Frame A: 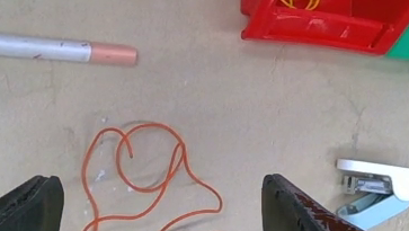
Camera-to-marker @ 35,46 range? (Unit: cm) 29.6 cm.
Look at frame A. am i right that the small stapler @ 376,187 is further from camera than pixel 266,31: Yep.
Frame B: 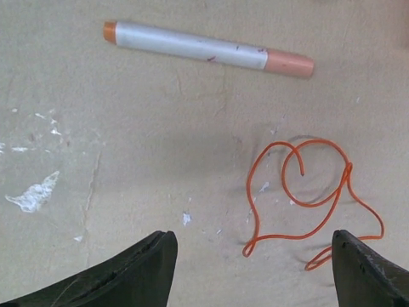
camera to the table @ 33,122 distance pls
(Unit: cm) 22.6 cm.
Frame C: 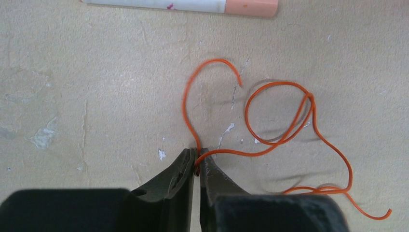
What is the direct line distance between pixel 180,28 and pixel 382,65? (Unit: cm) 13.7 cm.
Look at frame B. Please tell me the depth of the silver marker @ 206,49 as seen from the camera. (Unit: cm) 22.0 cm.
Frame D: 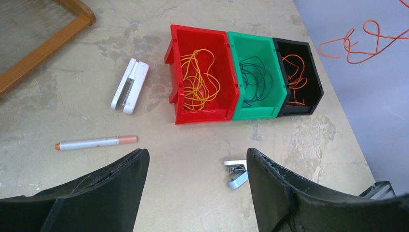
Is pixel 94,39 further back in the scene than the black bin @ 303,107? Nope.
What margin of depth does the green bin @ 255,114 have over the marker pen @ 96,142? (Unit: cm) 10.9 cm.
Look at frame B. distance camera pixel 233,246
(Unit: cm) 24.1 cm.
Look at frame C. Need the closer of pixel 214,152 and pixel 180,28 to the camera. Pixel 180,28.
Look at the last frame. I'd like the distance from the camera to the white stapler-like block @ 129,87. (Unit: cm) 38.0 cm.
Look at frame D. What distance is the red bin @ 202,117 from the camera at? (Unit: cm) 40.3 cm.
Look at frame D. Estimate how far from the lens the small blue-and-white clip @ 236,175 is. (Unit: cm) 43.2 cm.
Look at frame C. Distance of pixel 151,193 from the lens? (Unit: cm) 7.0 cm.
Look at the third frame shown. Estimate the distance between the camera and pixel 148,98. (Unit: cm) 14.4 cm.
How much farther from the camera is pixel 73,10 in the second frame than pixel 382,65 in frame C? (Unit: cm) 8.5 cm.
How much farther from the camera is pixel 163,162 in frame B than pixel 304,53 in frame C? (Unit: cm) 9.8 cm.
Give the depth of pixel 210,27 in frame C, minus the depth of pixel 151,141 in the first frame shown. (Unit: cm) -20.1 cm.
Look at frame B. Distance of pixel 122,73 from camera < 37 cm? Yep.
